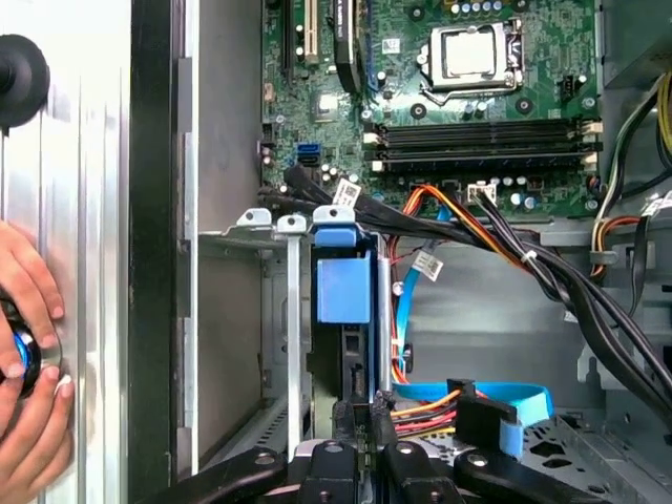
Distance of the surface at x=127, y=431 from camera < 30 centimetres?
Yes.
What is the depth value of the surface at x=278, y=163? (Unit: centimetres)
It's 32.2 centimetres away.
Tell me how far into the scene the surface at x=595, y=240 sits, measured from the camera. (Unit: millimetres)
Around 275 millimetres.
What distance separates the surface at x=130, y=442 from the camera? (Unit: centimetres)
It's roughly 16.4 centimetres from the lens.
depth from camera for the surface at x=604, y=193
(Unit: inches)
It's 11.3 inches away.
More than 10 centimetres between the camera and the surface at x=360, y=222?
Yes.
